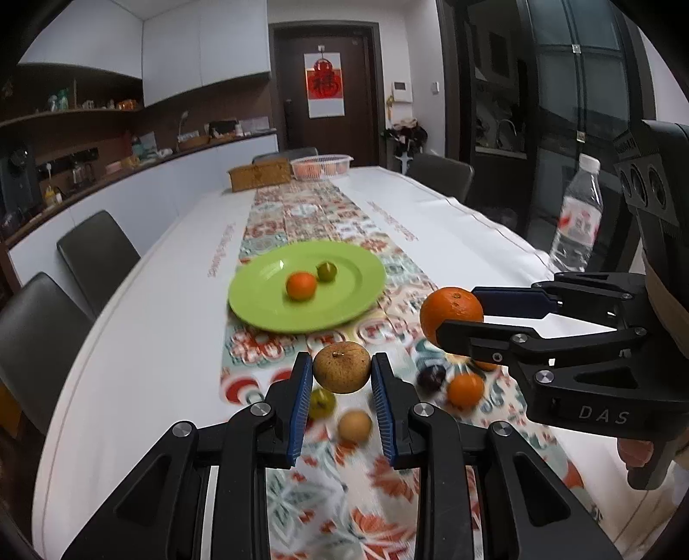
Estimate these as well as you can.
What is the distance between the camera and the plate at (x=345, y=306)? About 31.3 centimeters
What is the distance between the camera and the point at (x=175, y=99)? About 132.3 centimeters
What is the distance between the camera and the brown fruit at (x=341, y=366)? About 11.3 centimeters
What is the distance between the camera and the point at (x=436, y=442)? About 6.2 centimeters
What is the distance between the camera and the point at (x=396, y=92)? About 185.4 centimeters
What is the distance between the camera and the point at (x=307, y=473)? About 16.9 centimeters
